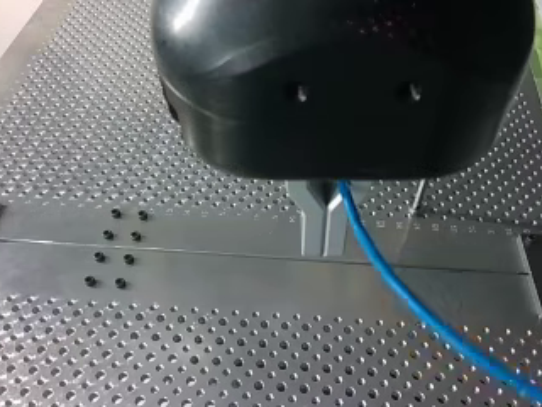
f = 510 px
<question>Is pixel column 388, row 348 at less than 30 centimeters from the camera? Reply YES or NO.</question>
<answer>NO.</answer>
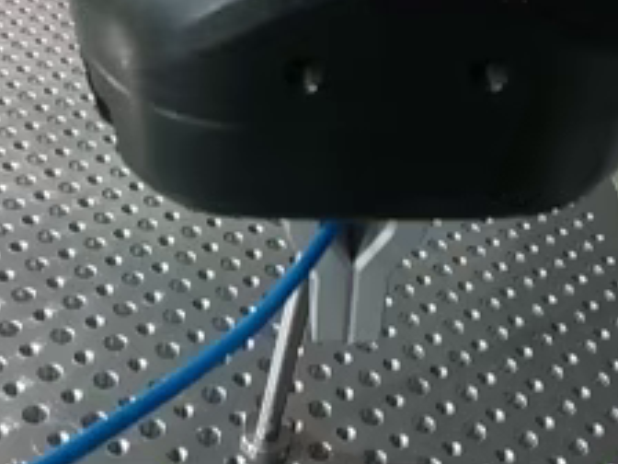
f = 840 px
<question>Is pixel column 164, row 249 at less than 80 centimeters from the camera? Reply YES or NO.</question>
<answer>YES.</answer>
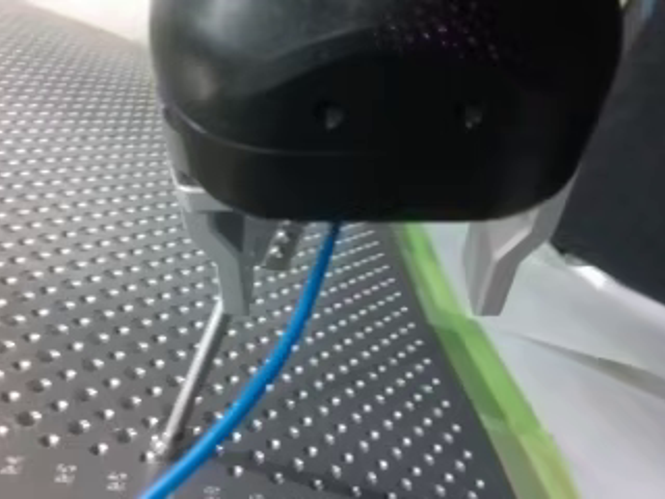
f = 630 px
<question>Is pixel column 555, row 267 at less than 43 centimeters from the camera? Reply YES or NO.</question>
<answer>NO.</answer>
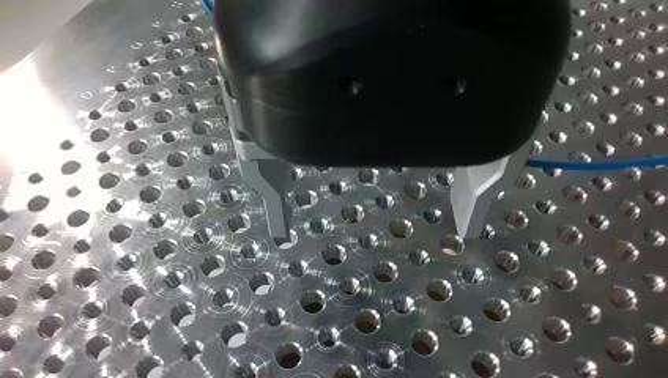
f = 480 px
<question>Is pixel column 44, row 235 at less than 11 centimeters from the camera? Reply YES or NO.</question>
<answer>NO.</answer>
